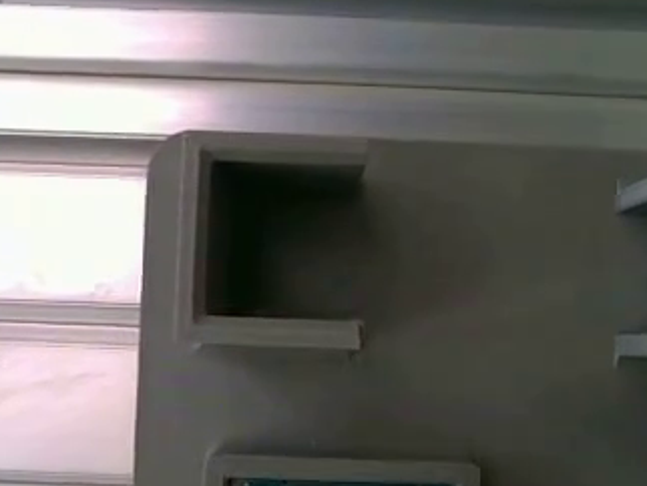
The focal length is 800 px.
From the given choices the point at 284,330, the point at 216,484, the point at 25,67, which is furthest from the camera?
the point at 25,67

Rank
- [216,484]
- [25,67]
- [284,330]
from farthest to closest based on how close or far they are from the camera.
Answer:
[25,67] → [216,484] → [284,330]

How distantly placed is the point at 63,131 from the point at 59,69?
0.01 meters

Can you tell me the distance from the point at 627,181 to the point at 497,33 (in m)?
0.05

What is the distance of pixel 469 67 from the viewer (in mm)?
195

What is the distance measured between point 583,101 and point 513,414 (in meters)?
0.08

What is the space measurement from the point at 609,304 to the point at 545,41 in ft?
0.21

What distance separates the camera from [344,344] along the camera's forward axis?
144 millimetres

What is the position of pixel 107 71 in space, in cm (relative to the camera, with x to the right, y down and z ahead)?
(-5.2, -4.1, 19.3)

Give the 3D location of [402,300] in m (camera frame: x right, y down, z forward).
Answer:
(0.018, 0.013, 0.182)

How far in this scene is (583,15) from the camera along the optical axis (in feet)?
0.65

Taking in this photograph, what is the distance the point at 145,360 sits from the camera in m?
0.18

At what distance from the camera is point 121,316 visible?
187 mm

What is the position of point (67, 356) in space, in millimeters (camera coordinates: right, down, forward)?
(-60, 27, 186)

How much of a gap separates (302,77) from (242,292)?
0.177 ft

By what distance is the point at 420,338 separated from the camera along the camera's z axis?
18.1 cm

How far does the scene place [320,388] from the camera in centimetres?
17.9

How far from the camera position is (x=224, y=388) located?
17.9cm

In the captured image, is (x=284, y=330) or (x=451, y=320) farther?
(x=451, y=320)

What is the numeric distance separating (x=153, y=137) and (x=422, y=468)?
0.323 ft

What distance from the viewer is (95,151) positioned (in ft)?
0.63

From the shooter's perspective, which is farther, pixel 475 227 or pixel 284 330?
pixel 475 227
